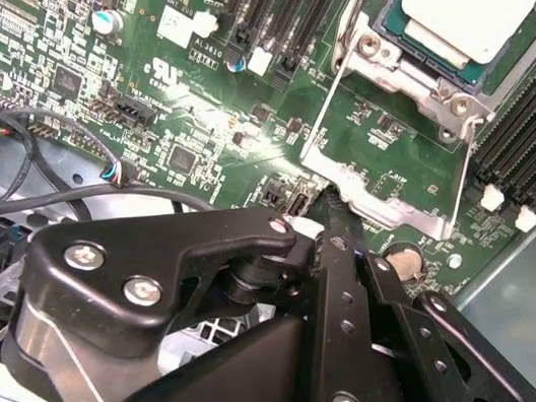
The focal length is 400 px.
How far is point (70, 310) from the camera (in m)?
0.065
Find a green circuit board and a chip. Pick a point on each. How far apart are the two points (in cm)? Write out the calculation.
Green circuit board: at (228, 134), depth ≈ 18.6 cm
Chip: at (68, 83), depth ≈ 17.7 cm
Difference in the image plane ≈ 7.3 cm
Depth difference = 18.6 − 17.7 = 0.9 cm
Straight-line distance = √(difference in the image plane² + depth difference²) = √(7.3² + 0.9²) = 7.4 cm
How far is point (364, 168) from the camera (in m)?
0.190
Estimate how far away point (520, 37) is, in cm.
15.6
